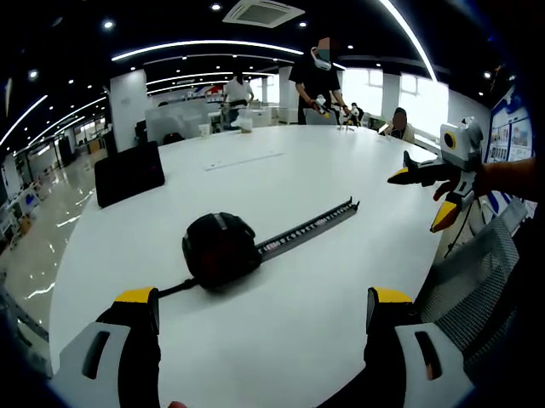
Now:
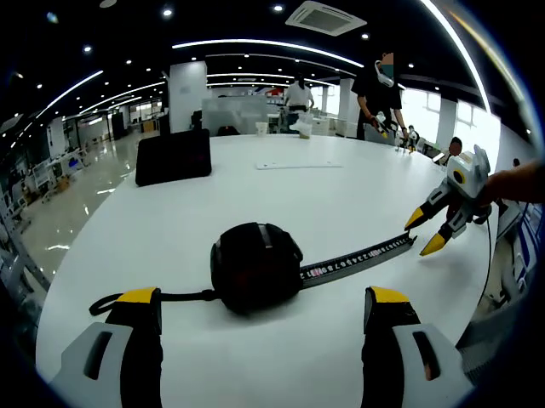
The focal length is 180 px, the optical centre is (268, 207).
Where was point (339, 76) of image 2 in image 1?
[277, 65]
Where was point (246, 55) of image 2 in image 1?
[184, 57]
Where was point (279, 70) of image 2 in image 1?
[217, 67]
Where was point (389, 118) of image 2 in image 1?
[329, 100]
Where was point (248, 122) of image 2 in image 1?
[191, 125]
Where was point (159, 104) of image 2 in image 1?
[102, 120]
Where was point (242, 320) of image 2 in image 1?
[220, 298]
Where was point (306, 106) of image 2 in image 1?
[246, 100]
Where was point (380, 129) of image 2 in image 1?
[321, 111]
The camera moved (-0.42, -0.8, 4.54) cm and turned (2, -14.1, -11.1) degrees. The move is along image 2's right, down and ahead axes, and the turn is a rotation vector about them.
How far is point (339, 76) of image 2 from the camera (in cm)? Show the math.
Same point in image 1: (277, 65)
Lens distortion: too large to triangulate
Depth by eye ≈ 470.7 cm
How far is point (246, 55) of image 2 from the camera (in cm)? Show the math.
Same point in image 1: (184, 57)
Lens distortion: too large to triangulate
Depth by eye ≈ 365.3 cm
